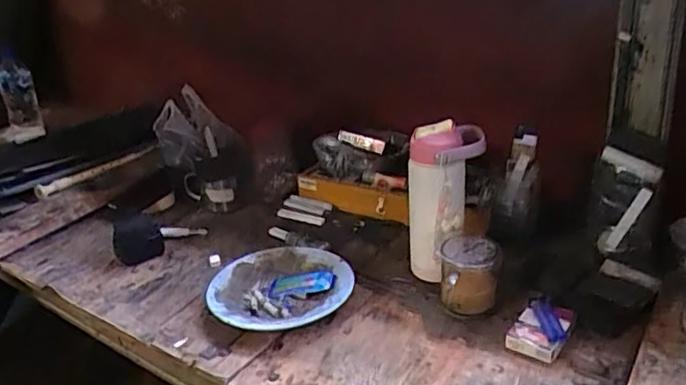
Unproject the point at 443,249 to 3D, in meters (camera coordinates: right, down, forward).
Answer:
(0.134, 0.075, 0.792)

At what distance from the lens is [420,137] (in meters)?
0.807

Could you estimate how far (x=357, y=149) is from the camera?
1.123 meters

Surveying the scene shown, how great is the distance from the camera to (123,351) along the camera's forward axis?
0.890 meters

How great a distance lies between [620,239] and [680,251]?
0.257 feet

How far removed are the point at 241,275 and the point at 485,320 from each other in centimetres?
34.9

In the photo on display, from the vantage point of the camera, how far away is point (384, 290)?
860mm

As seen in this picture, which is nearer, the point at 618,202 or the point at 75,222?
the point at 618,202

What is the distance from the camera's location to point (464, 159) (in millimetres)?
772

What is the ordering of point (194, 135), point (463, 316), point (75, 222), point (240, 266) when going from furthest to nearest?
1. point (194, 135)
2. point (75, 222)
3. point (240, 266)
4. point (463, 316)

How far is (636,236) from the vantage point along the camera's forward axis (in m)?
0.836

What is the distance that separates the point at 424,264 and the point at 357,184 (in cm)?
28.0

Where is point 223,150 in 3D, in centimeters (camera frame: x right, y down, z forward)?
(-24.2, -8.5, 121.5)

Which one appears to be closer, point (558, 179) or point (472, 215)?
point (472, 215)

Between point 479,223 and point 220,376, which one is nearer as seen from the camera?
point 220,376

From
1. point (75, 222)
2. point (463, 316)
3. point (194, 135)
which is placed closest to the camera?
point (463, 316)

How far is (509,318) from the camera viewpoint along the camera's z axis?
0.771m

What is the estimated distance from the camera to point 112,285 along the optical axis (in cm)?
93.0

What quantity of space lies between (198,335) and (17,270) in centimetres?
39.4

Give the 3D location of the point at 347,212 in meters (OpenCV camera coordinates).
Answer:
(0.007, 0.036, 1.079)

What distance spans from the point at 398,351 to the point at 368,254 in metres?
0.225

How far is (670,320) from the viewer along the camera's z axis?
0.727 meters

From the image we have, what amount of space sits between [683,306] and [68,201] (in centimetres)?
104.0
